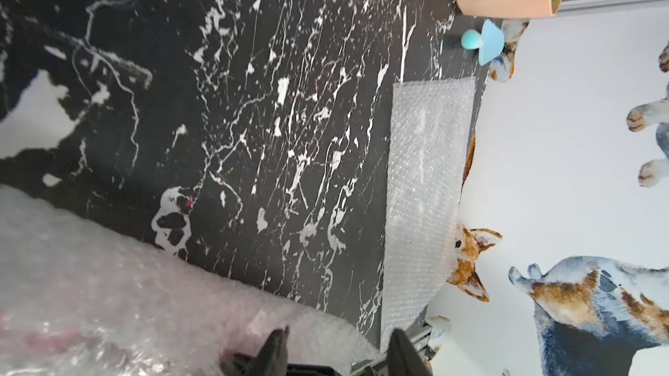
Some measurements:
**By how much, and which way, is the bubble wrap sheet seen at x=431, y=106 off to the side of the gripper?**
right: 137 mm

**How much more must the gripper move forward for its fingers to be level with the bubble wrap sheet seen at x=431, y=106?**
370 mm

